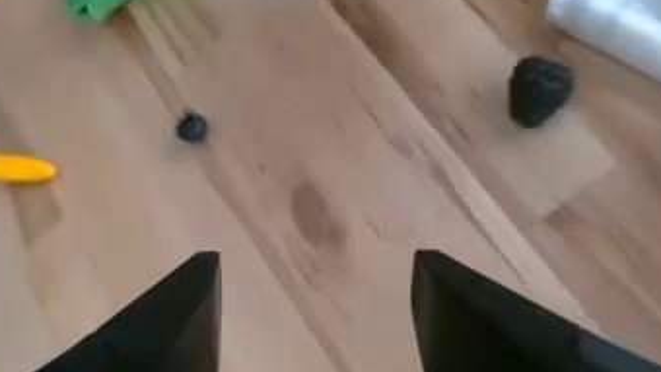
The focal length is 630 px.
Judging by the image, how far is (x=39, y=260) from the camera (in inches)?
13.04

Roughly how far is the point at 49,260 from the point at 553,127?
25.8cm

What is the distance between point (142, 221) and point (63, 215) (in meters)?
0.05

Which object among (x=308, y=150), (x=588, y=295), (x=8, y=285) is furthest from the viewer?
(x=8, y=285)

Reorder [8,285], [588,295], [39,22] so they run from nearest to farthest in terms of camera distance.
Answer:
[588,295] < [8,285] < [39,22]

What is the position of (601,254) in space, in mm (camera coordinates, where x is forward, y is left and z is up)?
(242, -98, -25)

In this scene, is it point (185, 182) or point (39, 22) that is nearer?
point (185, 182)

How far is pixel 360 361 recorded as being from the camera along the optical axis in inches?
10.35

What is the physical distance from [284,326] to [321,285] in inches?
0.96

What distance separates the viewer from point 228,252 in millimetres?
292

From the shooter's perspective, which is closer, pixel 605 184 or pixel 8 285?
pixel 605 184

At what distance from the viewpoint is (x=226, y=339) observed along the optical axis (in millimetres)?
283

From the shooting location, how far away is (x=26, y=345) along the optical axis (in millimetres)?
322

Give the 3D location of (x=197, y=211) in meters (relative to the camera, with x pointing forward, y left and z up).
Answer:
(0.303, 0.065, -0.012)

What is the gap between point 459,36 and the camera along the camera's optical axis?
276 millimetres

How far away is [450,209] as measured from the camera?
26.2 centimetres

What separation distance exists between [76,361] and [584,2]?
0.24 metres

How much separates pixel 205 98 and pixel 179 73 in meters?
0.02

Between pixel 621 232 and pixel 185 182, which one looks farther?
pixel 185 182

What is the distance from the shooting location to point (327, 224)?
0.28m

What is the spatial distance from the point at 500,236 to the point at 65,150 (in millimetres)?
235

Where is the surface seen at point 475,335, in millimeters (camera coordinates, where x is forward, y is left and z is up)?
(82, -18, -19)

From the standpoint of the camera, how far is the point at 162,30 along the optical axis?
0.33 metres
